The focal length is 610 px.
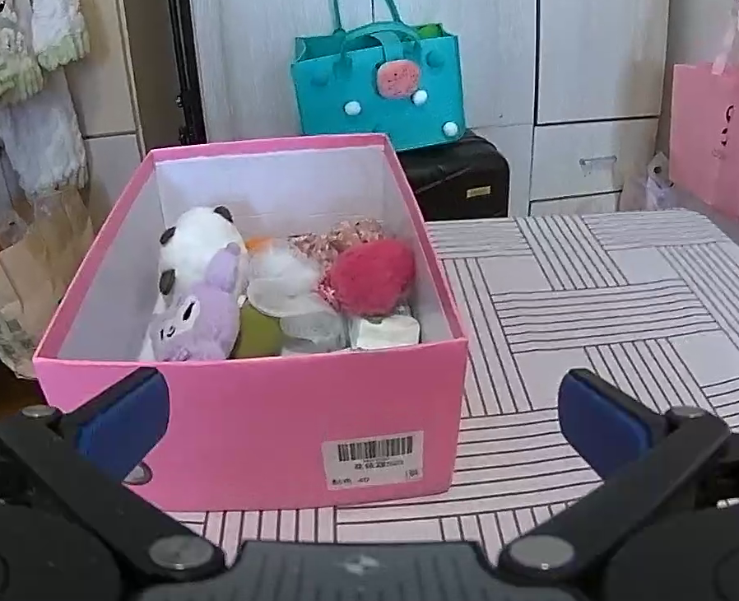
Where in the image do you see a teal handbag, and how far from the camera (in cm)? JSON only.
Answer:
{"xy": [378, 86], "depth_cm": 99.0}

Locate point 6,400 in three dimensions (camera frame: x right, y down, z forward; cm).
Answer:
(-87.0, 26.4, 129.1)

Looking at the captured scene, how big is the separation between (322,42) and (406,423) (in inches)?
36.66

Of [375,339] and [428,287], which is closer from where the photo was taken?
[428,287]

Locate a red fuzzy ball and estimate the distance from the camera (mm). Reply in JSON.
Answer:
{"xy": [371, 277], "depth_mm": 387}

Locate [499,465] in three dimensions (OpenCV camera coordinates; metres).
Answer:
(0.076, 0.097, 0.346)

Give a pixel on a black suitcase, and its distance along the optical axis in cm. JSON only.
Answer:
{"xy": [460, 177], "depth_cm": 107.4}

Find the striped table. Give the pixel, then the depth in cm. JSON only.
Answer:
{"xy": [641, 317], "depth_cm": 45.8}

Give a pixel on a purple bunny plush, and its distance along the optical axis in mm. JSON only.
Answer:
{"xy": [195, 317], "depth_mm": 367}

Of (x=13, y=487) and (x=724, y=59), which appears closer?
(x=13, y=487)

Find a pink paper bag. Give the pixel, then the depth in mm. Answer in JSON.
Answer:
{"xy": [730, 139], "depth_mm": 967}

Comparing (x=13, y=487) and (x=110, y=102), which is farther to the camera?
(x=110, y=102)

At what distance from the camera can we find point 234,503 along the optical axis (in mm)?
316

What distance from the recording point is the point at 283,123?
3.909 ft

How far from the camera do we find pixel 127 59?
3.811ft

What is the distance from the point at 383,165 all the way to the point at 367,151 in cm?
2.0

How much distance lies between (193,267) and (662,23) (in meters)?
1.251

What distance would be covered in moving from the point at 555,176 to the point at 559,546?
1.398m

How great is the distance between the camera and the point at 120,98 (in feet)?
3.954

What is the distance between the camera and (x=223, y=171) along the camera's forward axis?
0.501 meters

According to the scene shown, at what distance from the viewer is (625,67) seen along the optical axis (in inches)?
48.69

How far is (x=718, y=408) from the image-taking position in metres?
0.364

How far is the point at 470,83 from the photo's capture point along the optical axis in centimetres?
120.7
